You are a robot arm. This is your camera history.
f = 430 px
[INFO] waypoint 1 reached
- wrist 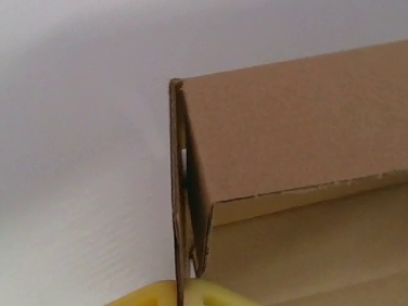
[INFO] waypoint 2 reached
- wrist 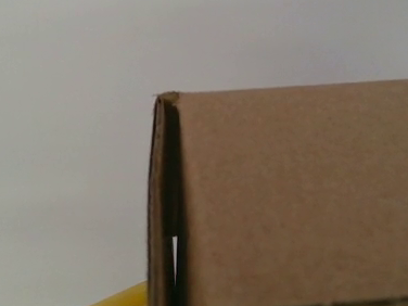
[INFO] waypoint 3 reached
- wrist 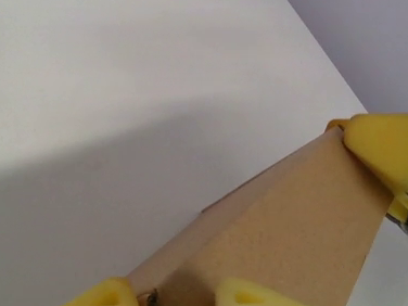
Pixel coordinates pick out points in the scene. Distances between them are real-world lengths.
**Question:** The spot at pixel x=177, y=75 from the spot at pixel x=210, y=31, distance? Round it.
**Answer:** 10 centimetres

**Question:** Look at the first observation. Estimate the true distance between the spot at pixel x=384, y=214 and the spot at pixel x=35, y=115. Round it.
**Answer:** 16 centimetres

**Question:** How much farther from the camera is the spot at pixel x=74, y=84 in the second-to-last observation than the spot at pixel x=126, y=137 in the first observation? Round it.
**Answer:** 19 centimetres

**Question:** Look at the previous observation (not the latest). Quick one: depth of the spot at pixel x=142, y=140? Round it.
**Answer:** 37 centimetres

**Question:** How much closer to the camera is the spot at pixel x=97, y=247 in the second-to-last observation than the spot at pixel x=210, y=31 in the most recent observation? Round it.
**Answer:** 7 centimetres

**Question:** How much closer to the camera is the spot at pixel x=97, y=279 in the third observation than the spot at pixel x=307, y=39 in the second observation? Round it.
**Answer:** 24 centimetres

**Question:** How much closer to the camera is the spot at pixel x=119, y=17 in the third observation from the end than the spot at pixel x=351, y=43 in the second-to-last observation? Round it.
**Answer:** 23 centimetres

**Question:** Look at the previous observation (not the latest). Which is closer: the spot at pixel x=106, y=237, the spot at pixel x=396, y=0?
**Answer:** the spot at pixel x=106, y=237

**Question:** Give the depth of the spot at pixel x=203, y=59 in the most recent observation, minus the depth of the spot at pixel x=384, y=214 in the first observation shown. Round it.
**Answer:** 17 centimetres

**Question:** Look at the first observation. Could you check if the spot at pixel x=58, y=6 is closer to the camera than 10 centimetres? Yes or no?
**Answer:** no

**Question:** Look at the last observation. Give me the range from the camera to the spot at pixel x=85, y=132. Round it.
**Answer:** 22 centimetres

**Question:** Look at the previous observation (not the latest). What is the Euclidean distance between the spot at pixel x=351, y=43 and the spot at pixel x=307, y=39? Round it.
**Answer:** 4 centimetres

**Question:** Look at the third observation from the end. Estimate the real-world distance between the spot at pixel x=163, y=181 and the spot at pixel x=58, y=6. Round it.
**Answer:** 10 centimetres

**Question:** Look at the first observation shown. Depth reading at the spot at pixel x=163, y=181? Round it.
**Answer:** 20 centimetres

